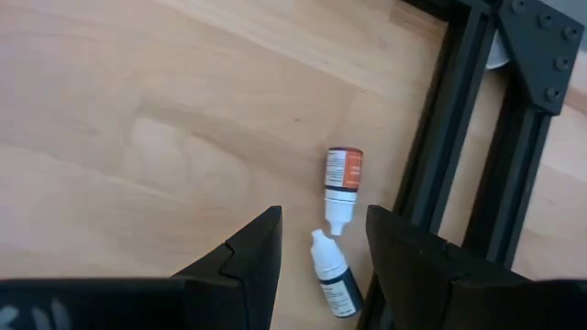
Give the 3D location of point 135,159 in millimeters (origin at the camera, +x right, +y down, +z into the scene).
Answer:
(-83, -4, 154)

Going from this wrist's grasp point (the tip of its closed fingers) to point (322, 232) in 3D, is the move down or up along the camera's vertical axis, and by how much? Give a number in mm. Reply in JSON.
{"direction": "down", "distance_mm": 20}

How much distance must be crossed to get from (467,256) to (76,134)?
174mm

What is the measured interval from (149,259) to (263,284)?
0.11 meters

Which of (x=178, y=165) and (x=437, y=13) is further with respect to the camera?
(x=437, y=13)

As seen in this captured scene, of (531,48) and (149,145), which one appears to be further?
(531,48)

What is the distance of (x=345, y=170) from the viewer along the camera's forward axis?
165 mm

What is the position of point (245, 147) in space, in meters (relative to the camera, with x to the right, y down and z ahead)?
(-0.027, -0.011, 0.165)

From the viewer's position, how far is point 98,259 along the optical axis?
14.9 centimetres

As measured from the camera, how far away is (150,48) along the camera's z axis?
15.6cm

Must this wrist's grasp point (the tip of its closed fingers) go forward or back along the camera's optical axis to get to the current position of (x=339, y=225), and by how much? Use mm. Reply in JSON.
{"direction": "forward", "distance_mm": 61}

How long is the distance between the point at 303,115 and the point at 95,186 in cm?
11.6

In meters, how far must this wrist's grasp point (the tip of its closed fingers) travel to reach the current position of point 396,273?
0.04

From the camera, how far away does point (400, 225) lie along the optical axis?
8.6 centimetres

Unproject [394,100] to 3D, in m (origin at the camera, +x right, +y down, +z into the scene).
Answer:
(0.062, -0.041, 0.184)

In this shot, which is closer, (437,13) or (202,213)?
(202,213)

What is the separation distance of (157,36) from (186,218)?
0.10 metres

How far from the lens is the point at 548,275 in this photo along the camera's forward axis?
20.1 centimetres

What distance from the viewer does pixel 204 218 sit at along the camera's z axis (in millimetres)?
160

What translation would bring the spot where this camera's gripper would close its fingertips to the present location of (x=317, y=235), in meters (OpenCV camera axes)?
(0.003, 0.021, 0.061)

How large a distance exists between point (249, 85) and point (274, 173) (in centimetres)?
5.1

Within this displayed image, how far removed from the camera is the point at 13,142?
0.469 feet

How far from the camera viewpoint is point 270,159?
16.8 cm

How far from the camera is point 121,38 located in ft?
0.50

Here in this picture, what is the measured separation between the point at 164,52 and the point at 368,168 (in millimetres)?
131
